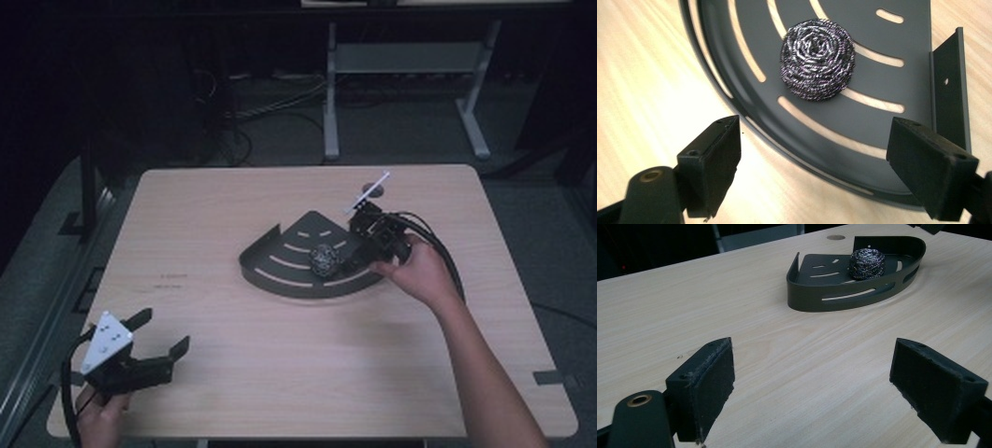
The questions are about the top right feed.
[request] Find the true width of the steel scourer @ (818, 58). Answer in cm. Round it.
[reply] ~5 centimeters
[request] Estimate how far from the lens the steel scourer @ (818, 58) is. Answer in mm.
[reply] ~145 millimeters
